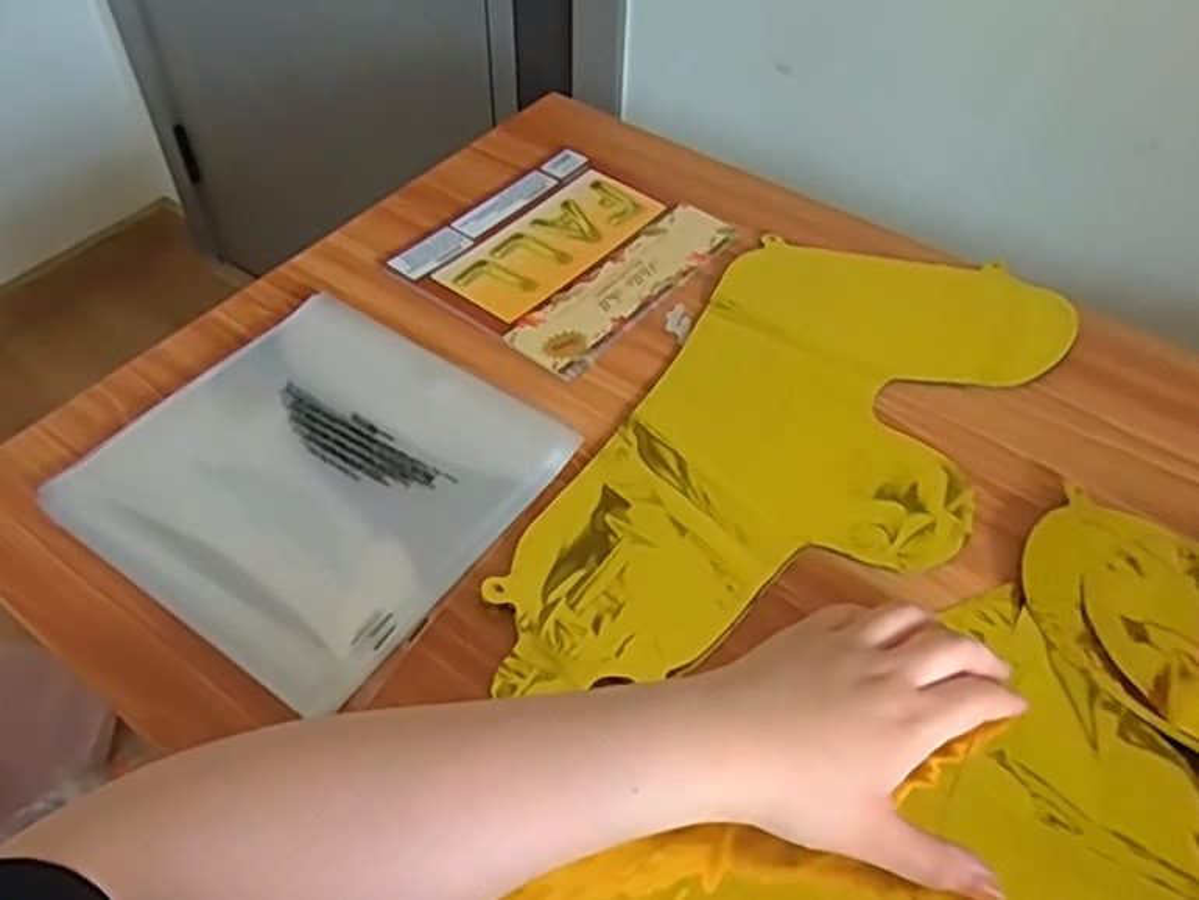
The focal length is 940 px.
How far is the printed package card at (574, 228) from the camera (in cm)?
65.1
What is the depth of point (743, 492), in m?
0.525
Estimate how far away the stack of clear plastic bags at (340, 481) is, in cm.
51.4
